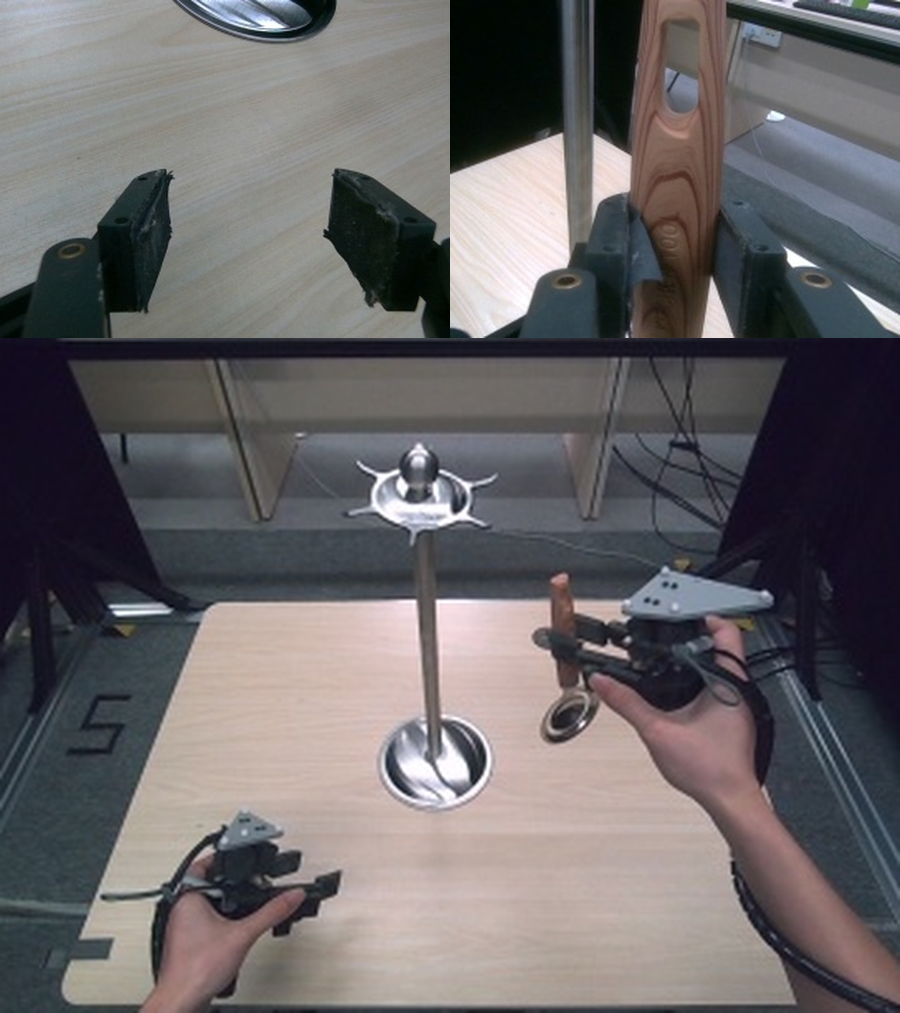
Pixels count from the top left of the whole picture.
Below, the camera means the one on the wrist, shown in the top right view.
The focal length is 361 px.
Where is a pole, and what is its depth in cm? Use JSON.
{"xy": [578, 116], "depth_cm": 20.6}
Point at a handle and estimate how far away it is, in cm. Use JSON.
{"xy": [680, 206], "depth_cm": 9.3}
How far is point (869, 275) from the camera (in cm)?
136.1
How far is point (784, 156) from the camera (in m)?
1.948
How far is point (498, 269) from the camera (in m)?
0.439
